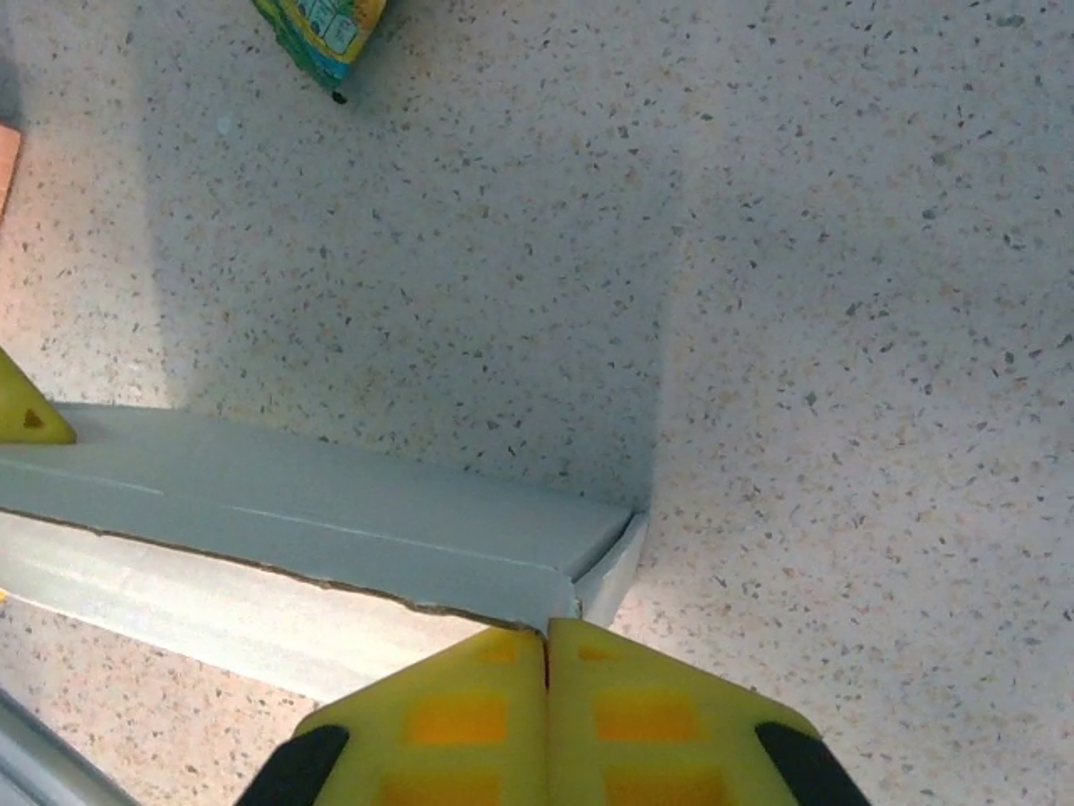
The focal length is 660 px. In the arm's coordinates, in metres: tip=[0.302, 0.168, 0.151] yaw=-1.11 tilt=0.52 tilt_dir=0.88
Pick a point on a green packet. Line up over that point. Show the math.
Green packet: at (323, 34)
Spot straight below the gripper: (634, 522)
Error right in the image ≈ -0.102 m
Error up in the image ≈ 0.167 m
Image right, in the arm's axes = (cos(yaw), sin(yaw)) = (cos(-1.11), sin(-1.11)) = (0.445, -0.896)
Image up, in the arm's axes = (-sin(yaw), cos(yaw)) = (0.896, 0.445)
Move = error right * image right + error up * image up = -0.102 * (0.445, -0.896) + 0.167 * (0.896, 0.445) = (0.104, 0.166) m
New position = tip + move = (0.302, 0.168) + (0.104, 0.166) = (0.406, 0.334) m
Distance to move = sqrt(0.104^2 + 0.166^2) = 0.196 m
Lined up before the move (within 0.02 m)? 0.196 >= 0.02, so no
